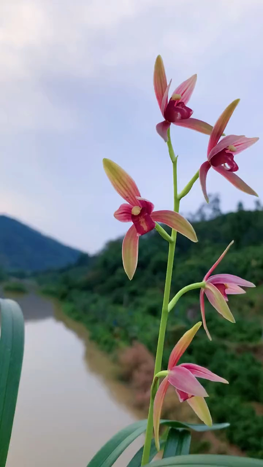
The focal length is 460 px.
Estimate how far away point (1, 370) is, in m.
0.246
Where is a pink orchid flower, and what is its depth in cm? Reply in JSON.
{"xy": [184, 383], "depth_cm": 18.5}
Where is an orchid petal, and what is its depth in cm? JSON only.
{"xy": [158, 408], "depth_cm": 18.8}
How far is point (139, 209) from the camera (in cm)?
18.7
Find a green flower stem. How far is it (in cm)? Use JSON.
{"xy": [184, 291], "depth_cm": 20.4}
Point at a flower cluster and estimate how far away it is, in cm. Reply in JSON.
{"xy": [179, 223], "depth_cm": 18.4}
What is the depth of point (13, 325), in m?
0.253
